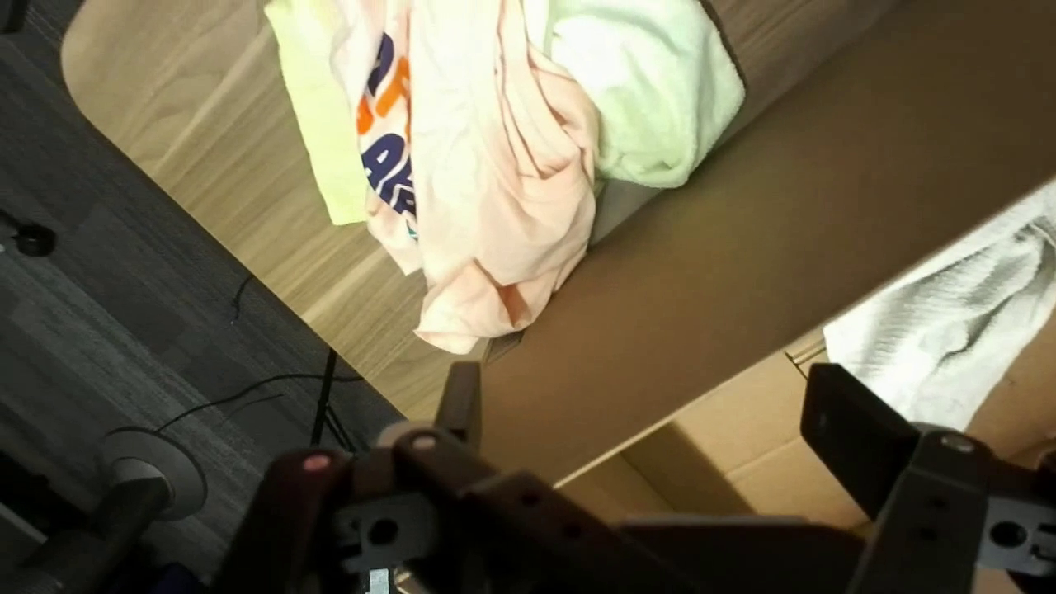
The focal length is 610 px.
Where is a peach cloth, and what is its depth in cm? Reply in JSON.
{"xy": [504, 116], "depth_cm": 38.6}
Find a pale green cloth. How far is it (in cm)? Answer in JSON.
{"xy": [335, 137], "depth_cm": 45.9}
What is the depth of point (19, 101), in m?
1.294
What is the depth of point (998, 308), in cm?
41.6
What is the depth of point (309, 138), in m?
0.462
